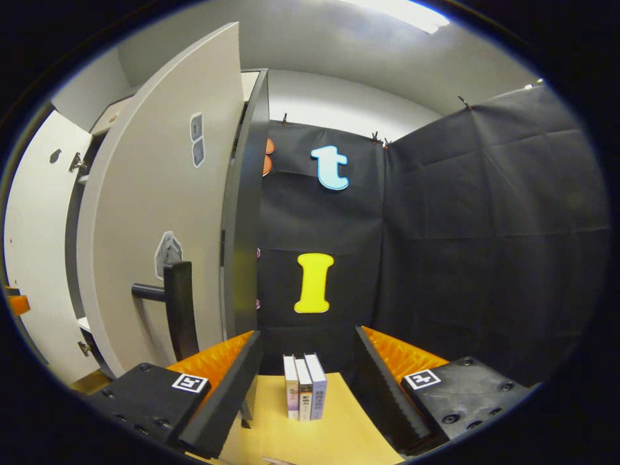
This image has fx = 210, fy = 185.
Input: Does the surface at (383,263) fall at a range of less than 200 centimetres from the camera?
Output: yes
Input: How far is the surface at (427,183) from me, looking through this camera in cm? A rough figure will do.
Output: approx. 82 centimetres
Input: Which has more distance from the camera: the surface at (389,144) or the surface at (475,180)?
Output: the surface at (389,144)
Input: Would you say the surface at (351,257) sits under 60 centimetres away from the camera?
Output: no
